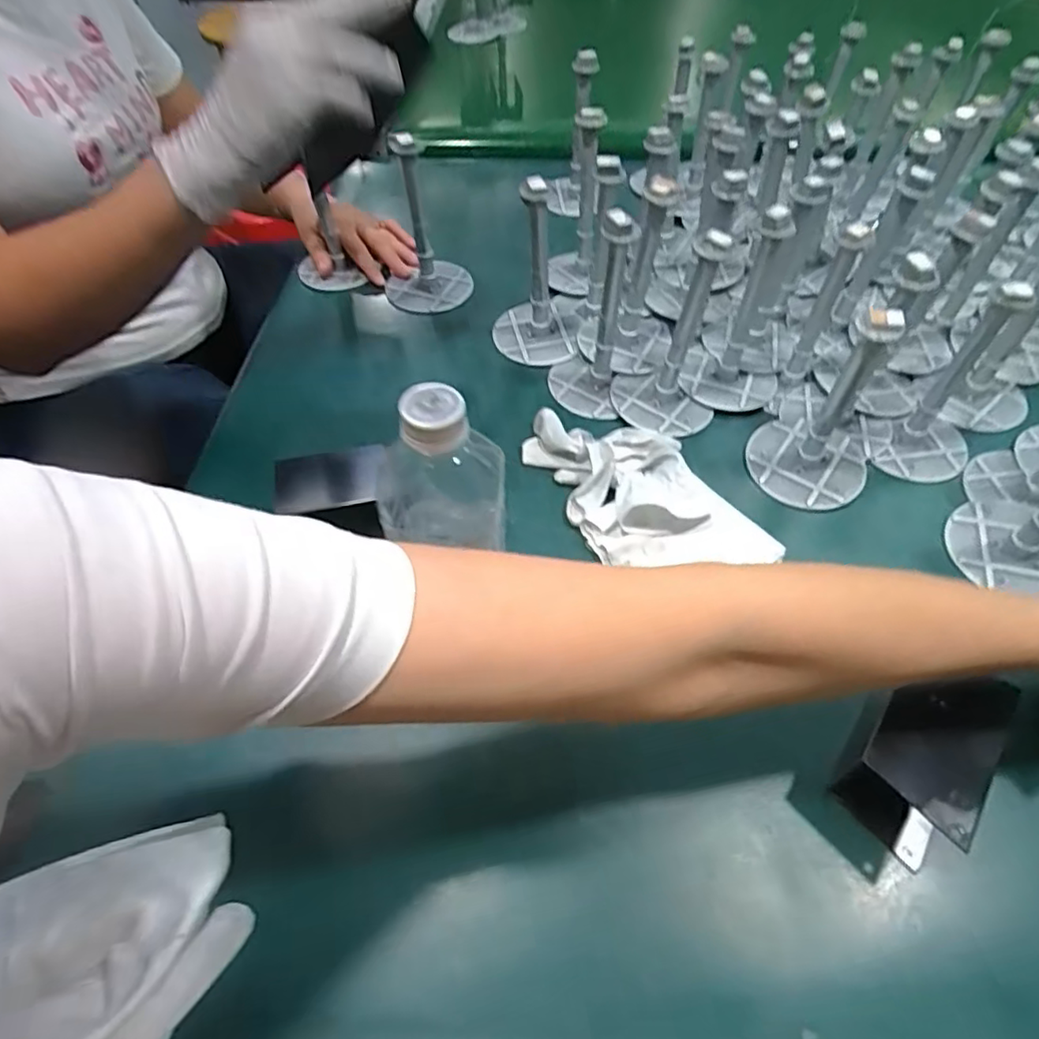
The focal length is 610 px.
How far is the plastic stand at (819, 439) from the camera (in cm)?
45.6
